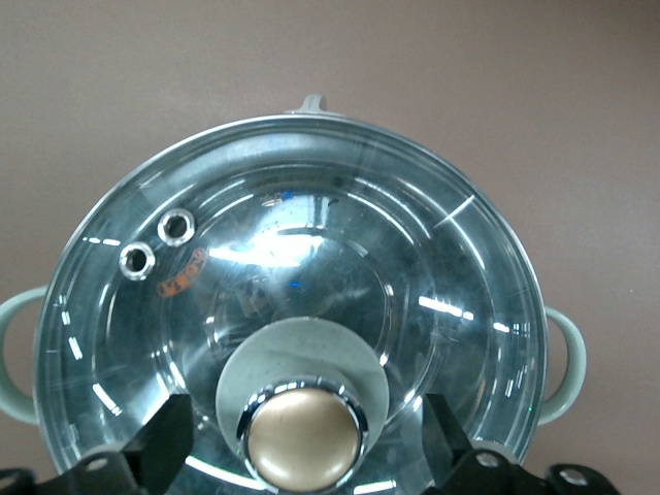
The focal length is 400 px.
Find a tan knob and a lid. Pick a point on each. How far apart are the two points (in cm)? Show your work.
Tan knob: pixel (303, 435), depth: about 13.0 cm
Lid: pixel (322, 219), depth: about 19.4 cm
Offset in the image plane: about 7.6 cm
Depth offset = 19.4 - 13.0 = 6.4 cm
Distance = sqrt(offset in the image plane^2 + depth offset^2) = sqrt(7.6^2 + 6.4^2) = 9.9 cm
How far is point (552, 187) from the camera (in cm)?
33.2
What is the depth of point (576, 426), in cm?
35.6
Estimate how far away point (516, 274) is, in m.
0.187
